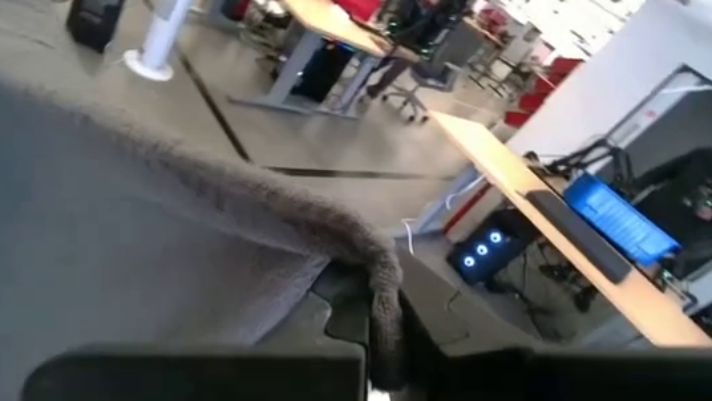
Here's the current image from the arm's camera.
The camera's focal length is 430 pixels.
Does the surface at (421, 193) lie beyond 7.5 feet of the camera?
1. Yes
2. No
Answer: 1. Yes
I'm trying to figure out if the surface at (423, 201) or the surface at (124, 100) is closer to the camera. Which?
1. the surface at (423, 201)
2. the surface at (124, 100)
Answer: 2. the surface at (124, 100)
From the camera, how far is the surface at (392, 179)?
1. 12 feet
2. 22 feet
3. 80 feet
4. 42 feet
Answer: 1. 12 feet
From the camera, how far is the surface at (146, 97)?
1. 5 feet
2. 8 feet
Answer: 2. 8 feet
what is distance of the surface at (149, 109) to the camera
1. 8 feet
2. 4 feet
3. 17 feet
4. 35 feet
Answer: 1. 8 feet
